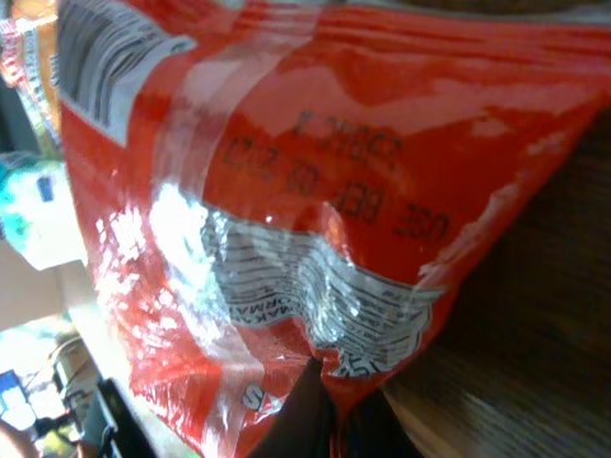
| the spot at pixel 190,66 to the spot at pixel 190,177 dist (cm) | 2.3 |
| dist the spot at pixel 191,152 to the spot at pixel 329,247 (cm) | 3.6 |
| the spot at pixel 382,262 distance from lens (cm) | 6.3 |
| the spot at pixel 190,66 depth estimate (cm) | 8.7 |
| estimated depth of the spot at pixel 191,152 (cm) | 8.4 |
